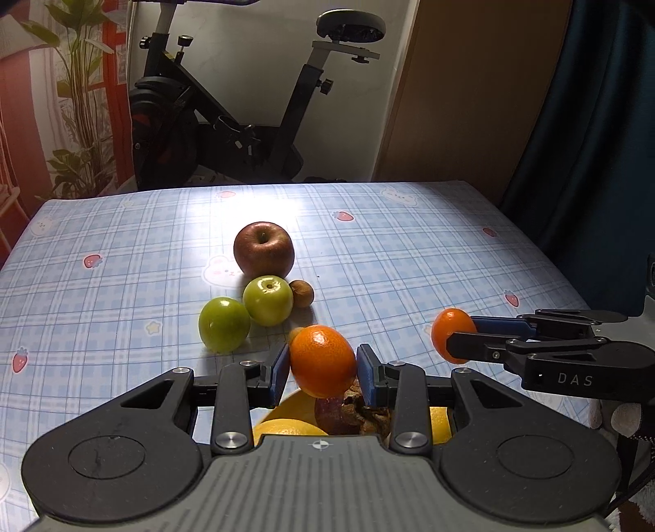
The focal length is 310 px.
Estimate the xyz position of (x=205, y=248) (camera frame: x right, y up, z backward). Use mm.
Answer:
(-141, 34, -355)

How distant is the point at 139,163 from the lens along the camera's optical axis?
101.2 cm

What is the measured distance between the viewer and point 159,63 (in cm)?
77.8

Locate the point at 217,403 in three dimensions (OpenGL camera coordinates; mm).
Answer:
(-28, -34, -74)

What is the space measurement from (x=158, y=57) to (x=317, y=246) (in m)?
1.007

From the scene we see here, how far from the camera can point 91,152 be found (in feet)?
2.342

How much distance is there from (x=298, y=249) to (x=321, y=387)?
25.4 cm

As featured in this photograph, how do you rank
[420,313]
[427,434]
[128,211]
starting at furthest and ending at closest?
1. [128,211]
2. [420,313]
3. [427,434]

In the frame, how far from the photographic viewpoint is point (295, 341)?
153 mm

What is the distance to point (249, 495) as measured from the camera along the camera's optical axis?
0.042m

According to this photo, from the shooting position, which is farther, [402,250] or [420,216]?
[420,216]

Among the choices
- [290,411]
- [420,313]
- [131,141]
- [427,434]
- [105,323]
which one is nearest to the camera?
[427,434]

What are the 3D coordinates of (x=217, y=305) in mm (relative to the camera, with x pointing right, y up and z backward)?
(-86, -24, -247)

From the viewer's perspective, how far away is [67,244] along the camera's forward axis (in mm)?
319

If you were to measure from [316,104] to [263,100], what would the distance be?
0.230 meters

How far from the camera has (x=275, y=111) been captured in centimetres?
118.4

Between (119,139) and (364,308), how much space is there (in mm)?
1037

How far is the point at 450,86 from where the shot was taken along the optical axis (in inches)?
19.50

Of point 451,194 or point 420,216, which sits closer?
point 420,216

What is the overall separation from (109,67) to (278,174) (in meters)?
0.741

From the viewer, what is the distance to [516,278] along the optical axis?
0.406 m

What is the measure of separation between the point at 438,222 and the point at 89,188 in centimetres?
100.2

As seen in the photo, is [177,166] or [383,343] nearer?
[383,343]
